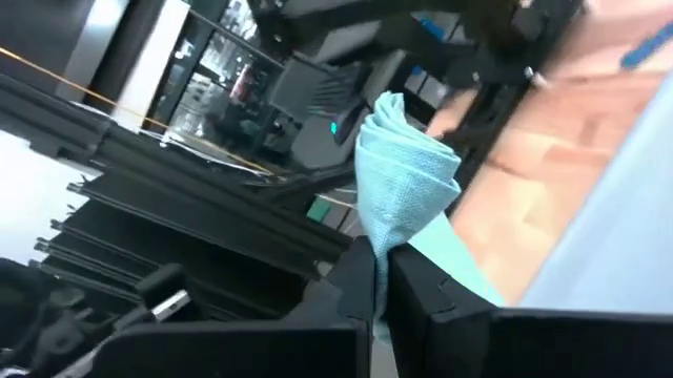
Of the two, the spot at pixel (203, 29) and the spot at pixel (337, 145), which is closest to the camera?
=> the spot at pixel (337, 145)
Which is the more distant of the spot at pixel (655, 58) and the spot at pixel (172, 57)?
=> the spot at pixel (172, 57)
Can you tell how far the spot at pixel (400, 203) is from the camera? [mm]
=> 94 millimetres
What depth would a depth sensor at the camera report for the spot at pixel (21, 59)? [mm]
=> 2247 millimetres
The spot at pixel (419, 255) is how far from the camera? [mm]
=> 85 millimetres
What distance separates the spot at pixel (655, 58) from the spot at pixel (203, 29)? [mm]
=> 3004 millimetres
Between the spot at pixel (419, 255) and the spot at pixel (400, 203), what's the distance? [mm]
=> 16 millimetres
